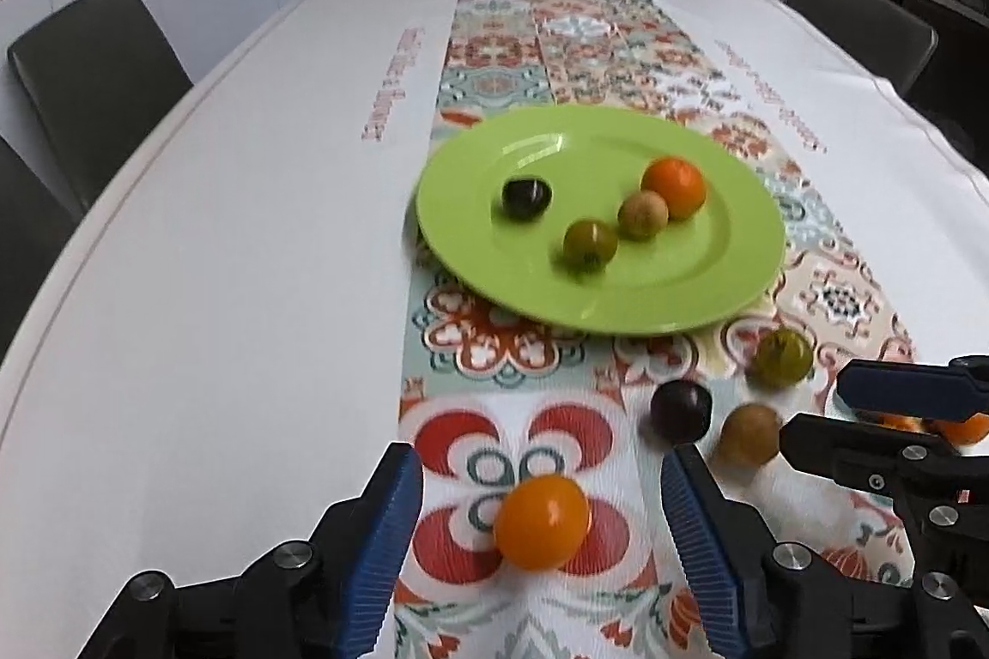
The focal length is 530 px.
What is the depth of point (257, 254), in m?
0.284
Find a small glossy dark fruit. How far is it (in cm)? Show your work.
Position in the image: (678, 409)
Endpoints: (649, 412), (712, 412)
Size in pixels = 712 − 649 = 63 px
Physical size ≈ 2.7 cm
Depth = focal length × physical size / size in pixels = 530 × 2.7 / 63 = 22.7 cm
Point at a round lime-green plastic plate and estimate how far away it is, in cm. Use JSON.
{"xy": [707, 266], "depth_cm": 28.0}
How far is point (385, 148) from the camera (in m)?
0.362
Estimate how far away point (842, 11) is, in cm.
66.5
